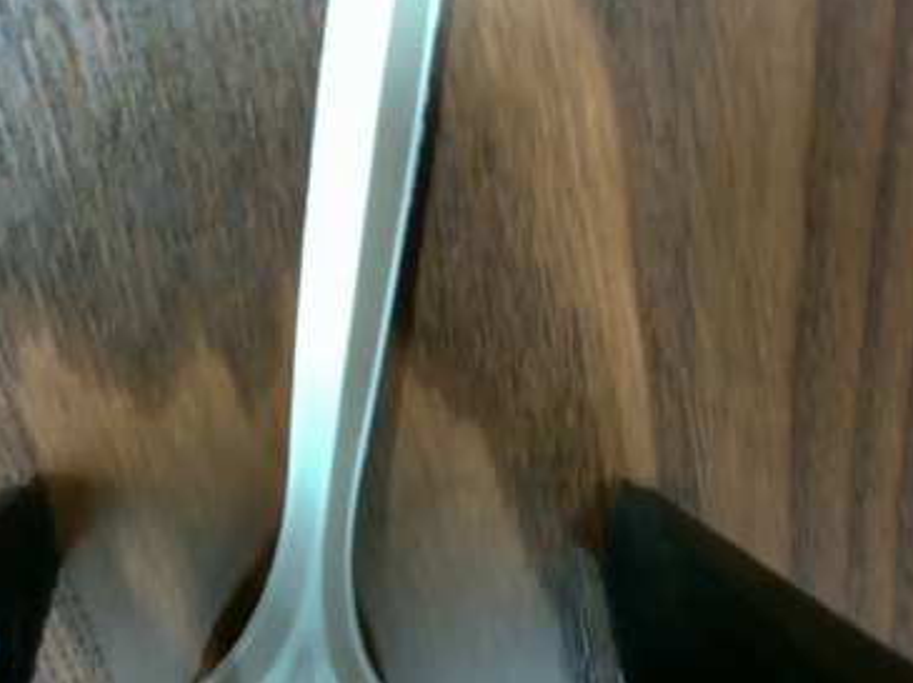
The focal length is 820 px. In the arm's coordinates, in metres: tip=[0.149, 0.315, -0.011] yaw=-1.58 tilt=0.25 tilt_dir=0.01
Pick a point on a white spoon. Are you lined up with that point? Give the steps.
White spoon: pixel (298, 649)
Where the gripper would land: (329, 520)
Error right in the picture ~ -0.003 m
Error up in the picture ~ -0.016 m
Picture right, in the arm's axes = (cos(yaw), sin(yaw)) = (cos(-1.58), sin(-1.58)) = (-0.009, -1.000)
Picture up, in the arm's axes = (-sin(yaw), cos(yaw)) = (1.000, -0.009)
Move = error right * picture right + error up * picture up = -0.003 * (-0.009, -1.000) + (-0.016) * (1.000, -0.009) = (-0.016, 0.003) m
New position = tip + move = (0.149, 0.315) + (-0.016, 0.003) = (0.133, 0.318) m
Distance to move = sqrt((-0.016)**2 + 0.003**2) = 0.016 m
Lined up (within 0.02 m)? 0.016 < 0.02, so yes
